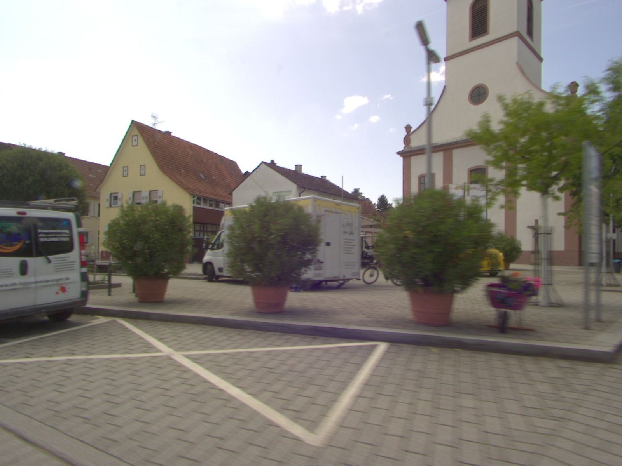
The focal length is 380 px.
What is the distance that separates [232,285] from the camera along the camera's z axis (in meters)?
13.5

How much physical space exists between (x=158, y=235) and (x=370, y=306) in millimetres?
4822

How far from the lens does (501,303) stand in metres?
5.40

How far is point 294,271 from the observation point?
7226 millimetres

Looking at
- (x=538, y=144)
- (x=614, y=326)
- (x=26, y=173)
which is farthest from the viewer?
(x=26, y=173)

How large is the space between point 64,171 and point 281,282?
9.15 metres

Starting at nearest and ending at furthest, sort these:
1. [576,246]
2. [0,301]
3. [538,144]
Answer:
[0,301] → [538,144] → [576,246]

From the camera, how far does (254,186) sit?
3230cm

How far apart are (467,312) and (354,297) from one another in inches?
127

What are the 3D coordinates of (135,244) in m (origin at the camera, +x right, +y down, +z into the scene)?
(-3.77, 0.24, 8.25)

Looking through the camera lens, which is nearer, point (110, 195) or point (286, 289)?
point (286, 289)

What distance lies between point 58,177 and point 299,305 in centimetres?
891

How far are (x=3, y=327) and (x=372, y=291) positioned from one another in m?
9.05

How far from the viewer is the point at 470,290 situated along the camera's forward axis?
584 cm

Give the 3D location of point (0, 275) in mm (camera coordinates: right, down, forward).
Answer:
(-4567, 597, 5645)

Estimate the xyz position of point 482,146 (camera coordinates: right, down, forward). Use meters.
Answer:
(4.33, -2.09, 9.66)

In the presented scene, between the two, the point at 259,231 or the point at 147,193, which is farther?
the point at 147,193

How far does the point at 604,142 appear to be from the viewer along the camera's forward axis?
8.78 metres

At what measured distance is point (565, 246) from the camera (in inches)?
1200

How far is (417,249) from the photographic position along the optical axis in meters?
5.98

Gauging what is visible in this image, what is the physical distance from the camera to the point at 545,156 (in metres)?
9.13

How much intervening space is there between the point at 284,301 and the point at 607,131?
7.28 meters
